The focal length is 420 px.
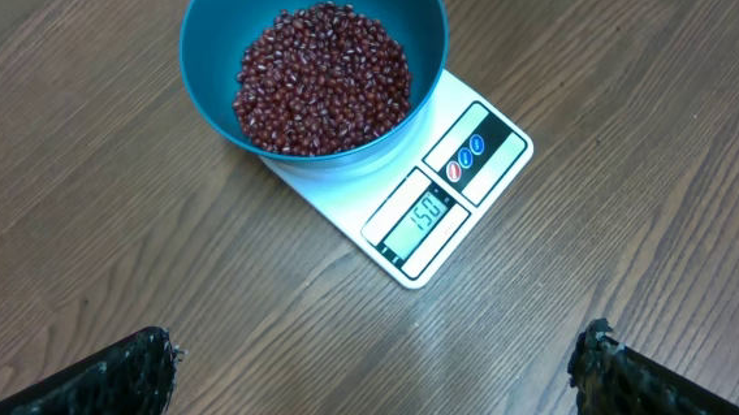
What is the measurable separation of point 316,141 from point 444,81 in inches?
4.63

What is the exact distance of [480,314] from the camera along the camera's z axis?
12.28 inches

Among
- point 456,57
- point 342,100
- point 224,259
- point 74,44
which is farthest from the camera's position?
point 74,44

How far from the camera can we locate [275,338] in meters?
0.315

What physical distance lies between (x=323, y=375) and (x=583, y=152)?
267 mm

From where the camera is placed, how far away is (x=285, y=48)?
314mm

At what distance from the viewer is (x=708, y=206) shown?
12.67 inches

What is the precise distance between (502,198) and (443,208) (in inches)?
2.12

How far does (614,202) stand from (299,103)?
0.253m

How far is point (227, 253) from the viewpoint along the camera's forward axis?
13.12 inches

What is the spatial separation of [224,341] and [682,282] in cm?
34.5

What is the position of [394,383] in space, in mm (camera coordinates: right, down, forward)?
(18, 126, 304)

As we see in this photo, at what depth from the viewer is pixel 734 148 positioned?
33.1 centimetres

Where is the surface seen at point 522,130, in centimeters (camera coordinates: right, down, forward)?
(12.6, -6.3, 34.5)

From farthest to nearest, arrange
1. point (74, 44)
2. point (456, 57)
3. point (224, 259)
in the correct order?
point (74, 44), point (456, 57), point (224, 259)

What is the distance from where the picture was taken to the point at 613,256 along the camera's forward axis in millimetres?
317

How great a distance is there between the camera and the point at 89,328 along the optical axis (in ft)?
1.066

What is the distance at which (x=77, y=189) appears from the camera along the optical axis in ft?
1.161

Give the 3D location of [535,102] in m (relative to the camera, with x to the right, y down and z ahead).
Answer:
(0.139, -0.089, 0.350)

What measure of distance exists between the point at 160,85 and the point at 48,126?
4.03 inches

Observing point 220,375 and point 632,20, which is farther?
point 632,20

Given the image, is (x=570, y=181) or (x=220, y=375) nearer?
(x=220, y=375)

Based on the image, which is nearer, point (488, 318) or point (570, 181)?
point (488, 318)
